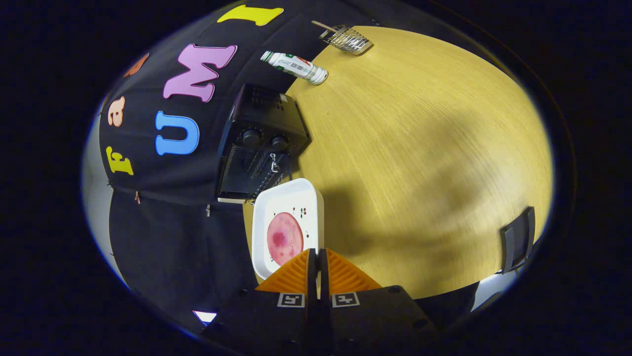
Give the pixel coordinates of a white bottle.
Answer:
[295, 66]

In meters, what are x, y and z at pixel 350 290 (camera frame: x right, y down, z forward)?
(0.019, 0.073, 0.076)

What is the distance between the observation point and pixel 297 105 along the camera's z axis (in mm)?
474

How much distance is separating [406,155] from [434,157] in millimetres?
42

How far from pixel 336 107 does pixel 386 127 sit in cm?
15.4

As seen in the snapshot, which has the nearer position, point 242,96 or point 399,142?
point 399,142

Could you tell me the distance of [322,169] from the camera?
0.340 m

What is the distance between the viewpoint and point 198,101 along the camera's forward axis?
517 mm

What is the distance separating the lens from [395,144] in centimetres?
21.1

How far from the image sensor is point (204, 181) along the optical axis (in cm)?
96.4

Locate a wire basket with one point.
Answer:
(346, 39)

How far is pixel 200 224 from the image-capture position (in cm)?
106.0

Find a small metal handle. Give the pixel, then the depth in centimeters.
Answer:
(273, 163), 38.9 centimeters

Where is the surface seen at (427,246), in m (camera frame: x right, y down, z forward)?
(0.134, 0.088, 0.154)

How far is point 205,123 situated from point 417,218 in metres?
0.964

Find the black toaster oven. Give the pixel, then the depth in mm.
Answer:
[261, 144], 328 mm

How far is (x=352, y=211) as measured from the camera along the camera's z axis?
261 millimetres

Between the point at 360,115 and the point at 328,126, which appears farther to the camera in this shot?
the point at 328,126

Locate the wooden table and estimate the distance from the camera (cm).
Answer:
(420, 163), 18.0 cm

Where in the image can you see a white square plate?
(286,202)

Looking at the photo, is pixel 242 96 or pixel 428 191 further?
pixel 242 96

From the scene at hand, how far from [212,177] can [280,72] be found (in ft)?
2.918

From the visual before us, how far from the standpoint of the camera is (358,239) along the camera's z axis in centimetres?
24.2
